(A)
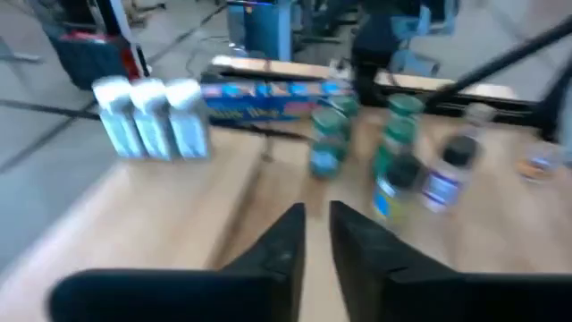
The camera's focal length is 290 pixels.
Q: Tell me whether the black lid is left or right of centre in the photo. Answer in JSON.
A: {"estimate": "right"}
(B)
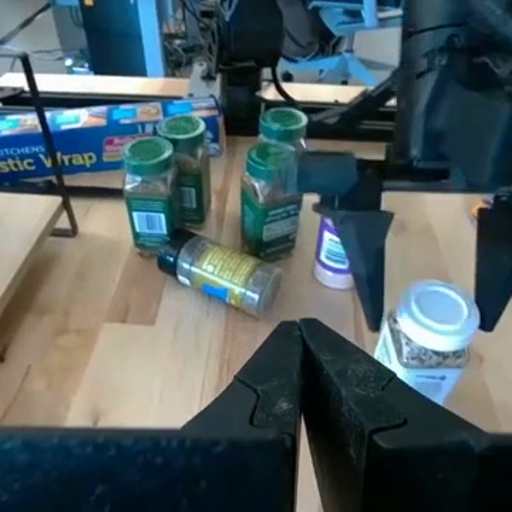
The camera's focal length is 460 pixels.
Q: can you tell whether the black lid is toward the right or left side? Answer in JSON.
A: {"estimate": "left"}
